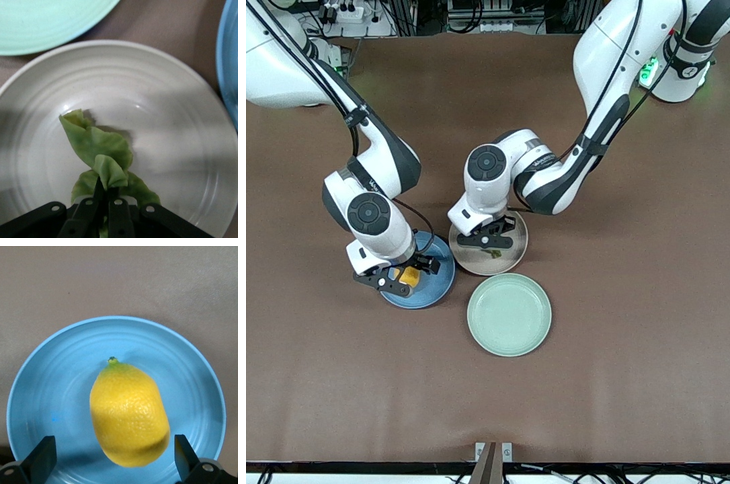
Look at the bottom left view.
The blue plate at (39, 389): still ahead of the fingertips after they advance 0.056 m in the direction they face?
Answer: no
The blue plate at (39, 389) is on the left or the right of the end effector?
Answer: left
